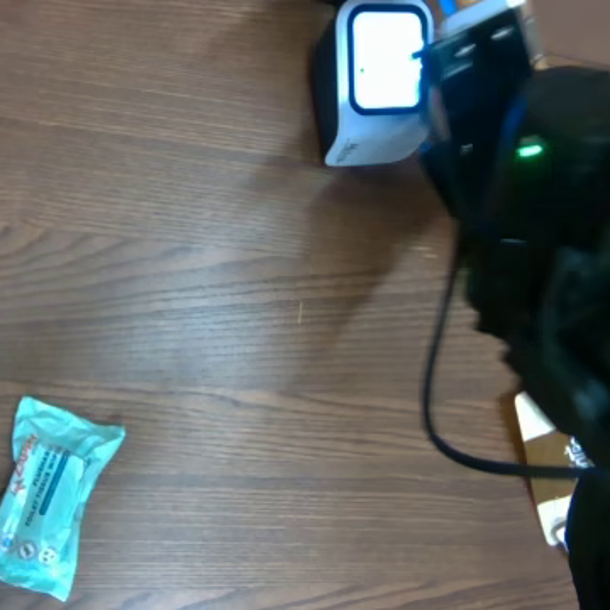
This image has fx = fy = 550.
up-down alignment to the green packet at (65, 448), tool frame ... down 20.4 cm
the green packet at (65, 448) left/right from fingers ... left 14.6 cm
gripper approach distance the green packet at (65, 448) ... 25.1 cm
